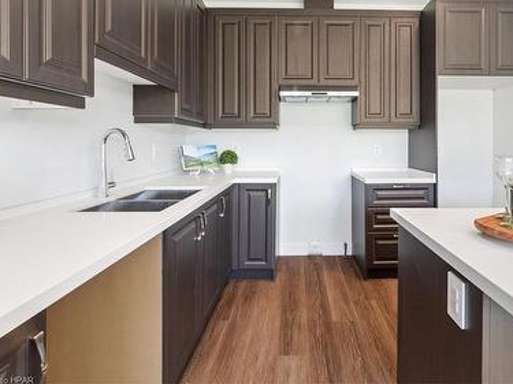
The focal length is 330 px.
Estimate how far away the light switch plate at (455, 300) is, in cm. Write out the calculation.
Edge pixels: (456, 275), (457, 326)
True span ≈ 12.9 cm
Span in pixels = √((457 - 456)² + (326 - 275)²) = 51 px
Distance from the camera = focal length × true span / span in pixels = 330 × 12.9 / 51 = 83.5 cm
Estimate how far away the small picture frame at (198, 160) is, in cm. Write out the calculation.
Edge pixels: (179, 158), (218, 158)
True span ≈ 38.6 cm
Span in pixels = 218 - 179 = 39 px
Distance from the camera = focal length × true span / span in pixels = 330 × 38.6 / 39 = 326.6 cm
